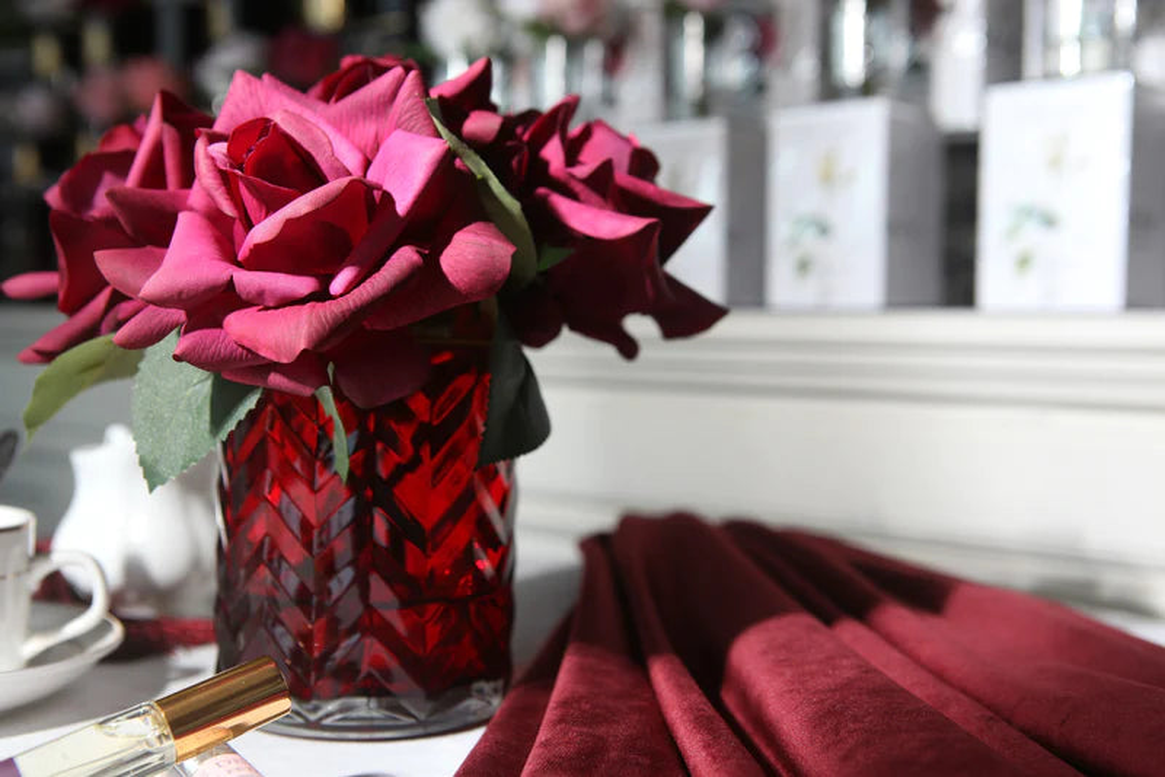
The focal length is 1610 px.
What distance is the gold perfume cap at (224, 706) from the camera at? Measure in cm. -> Approximately 47.9 cm.
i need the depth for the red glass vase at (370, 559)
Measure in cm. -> It's 53.6 cm away.
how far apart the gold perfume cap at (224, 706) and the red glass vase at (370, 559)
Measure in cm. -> Roughly 7.7 cm.
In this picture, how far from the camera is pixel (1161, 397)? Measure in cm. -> Its depth is about 80.1 cm.
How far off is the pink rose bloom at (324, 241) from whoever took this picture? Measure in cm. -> Looks like 46.9 cm.
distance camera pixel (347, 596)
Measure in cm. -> Maybe 53.6 cm.
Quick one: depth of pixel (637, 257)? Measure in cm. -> Maybe 52.9 cm.
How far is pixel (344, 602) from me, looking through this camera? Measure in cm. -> Depth: 53.6 cm.
